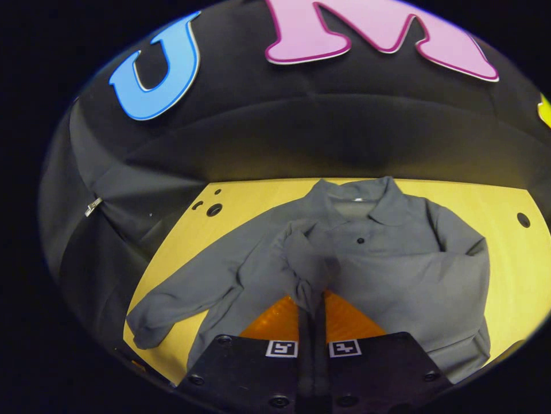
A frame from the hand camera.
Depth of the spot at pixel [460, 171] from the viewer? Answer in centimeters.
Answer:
25.8 cm
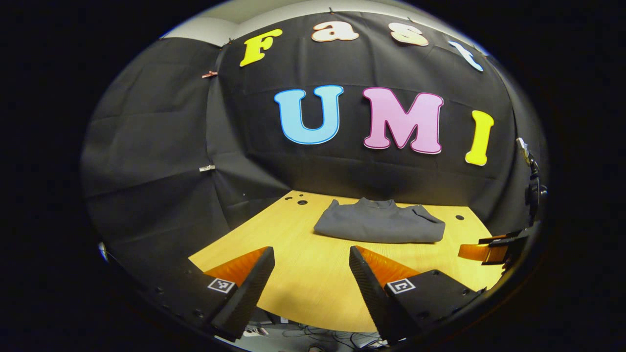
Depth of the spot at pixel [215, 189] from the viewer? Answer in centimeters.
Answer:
81.0 cm
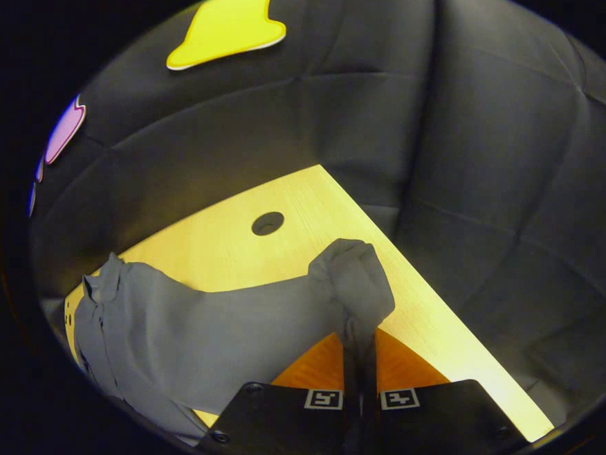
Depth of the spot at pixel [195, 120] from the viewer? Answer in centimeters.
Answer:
28.4 cm
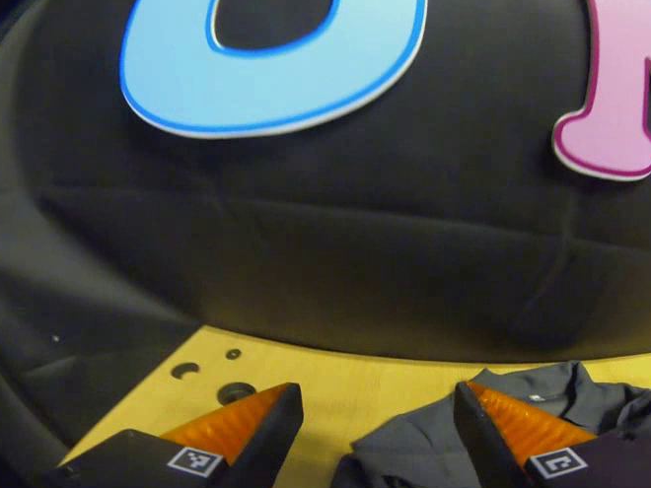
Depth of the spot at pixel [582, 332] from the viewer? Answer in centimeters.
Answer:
28.1 cm
